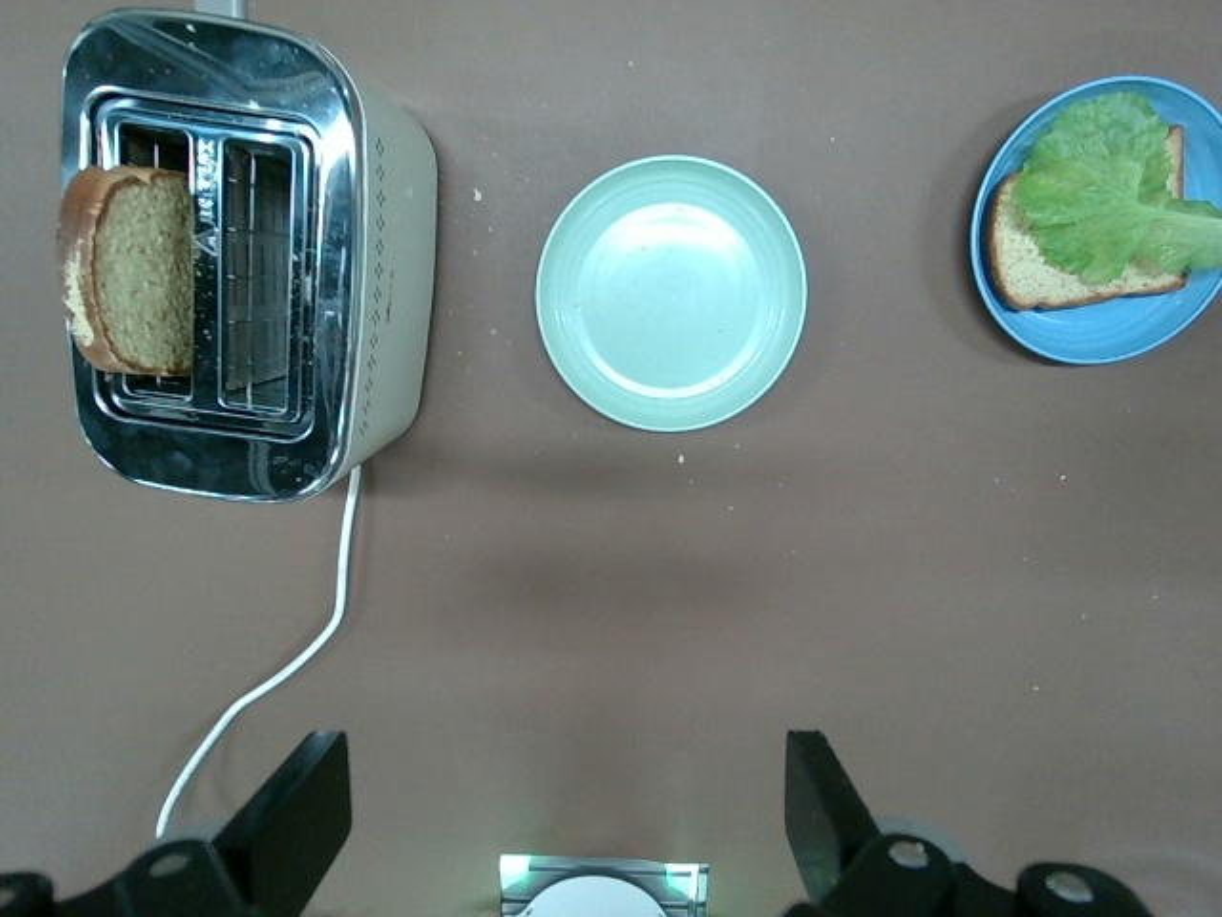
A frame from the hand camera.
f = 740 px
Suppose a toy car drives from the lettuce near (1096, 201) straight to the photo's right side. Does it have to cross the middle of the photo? no
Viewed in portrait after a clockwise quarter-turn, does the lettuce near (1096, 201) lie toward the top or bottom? bottom
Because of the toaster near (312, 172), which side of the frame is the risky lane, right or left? left
